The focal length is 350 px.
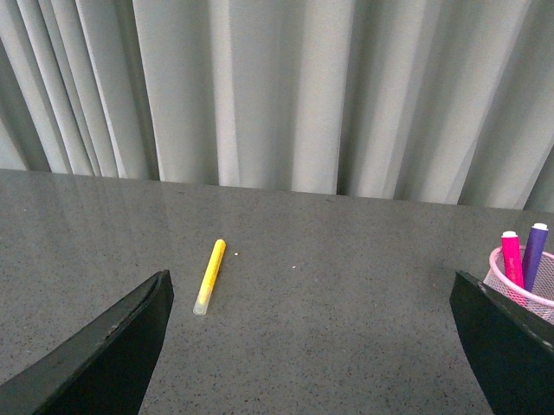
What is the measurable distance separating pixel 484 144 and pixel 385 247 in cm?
29.6

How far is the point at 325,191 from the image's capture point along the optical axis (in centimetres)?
67.1

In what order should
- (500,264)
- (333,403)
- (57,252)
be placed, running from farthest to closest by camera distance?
(57,252) → (500,264) → (333,403)

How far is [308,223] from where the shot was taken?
0.58 metres

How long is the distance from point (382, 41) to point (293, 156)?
243 mm

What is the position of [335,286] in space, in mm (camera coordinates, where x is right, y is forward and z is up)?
(77, 454, -97)

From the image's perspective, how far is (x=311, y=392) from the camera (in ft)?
1.07

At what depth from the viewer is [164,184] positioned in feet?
2.23

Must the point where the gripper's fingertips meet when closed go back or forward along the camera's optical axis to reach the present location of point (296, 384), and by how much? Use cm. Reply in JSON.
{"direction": "forward", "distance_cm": 23.2}

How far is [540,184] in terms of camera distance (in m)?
0.64

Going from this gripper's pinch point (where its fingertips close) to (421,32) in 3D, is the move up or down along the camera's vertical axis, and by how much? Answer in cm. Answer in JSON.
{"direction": "up", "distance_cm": 28.9}

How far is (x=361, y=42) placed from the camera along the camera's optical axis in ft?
1.84

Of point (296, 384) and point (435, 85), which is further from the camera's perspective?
point (435, 85)

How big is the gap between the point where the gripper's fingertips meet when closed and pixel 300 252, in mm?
413

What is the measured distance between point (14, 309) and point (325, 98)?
0.52 m

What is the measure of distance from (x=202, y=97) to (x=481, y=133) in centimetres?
49.6

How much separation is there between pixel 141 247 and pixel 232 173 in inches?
9.19

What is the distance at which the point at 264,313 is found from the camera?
1.339 feet

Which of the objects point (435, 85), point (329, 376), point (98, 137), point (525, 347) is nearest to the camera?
point (525, 347)

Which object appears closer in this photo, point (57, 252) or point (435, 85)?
point (57, 252)

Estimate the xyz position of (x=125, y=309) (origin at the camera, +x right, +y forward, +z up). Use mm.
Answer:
(-35, 79, -22)

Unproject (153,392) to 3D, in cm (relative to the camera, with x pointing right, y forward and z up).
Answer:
(-11.5, 31.9, -16.8)

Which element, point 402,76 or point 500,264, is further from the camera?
point 402,76

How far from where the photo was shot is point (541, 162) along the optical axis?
60.2 centimetres

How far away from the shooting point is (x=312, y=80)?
56.6 centimetres

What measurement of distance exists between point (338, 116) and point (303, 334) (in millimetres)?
370

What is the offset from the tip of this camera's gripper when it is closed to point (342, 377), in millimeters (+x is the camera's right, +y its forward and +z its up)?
(56, 240, -143)
